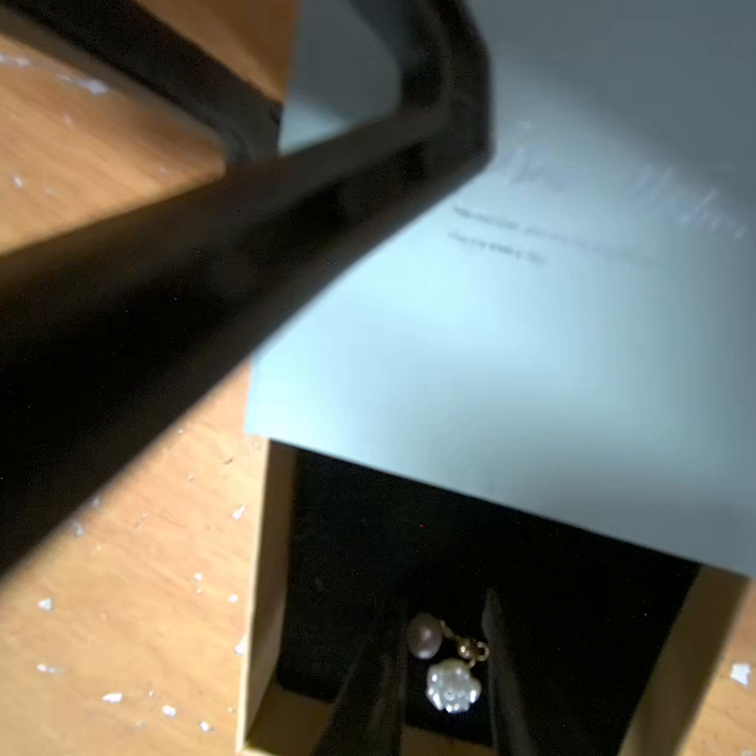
For alignment with the drawer-style jewelry box located at column 576, row 366, would you move the gripper left or right?
A: right B: left
Answer:
A: right
How far left/right must the TCP travel to sit in line with the earrings located at column 451, row 683?
Answer:
right by 0.4 cm
Which way in the onboard image, up or down, gets the tool pointing at the earrings located at column 451, row 683?
A: up B: down
Answer:
B: down
For the hand to aim right at the drawer-style jewelry box located at column 576, row 366, up or down according to its camera?
A: down B: up
Answer:
B: up
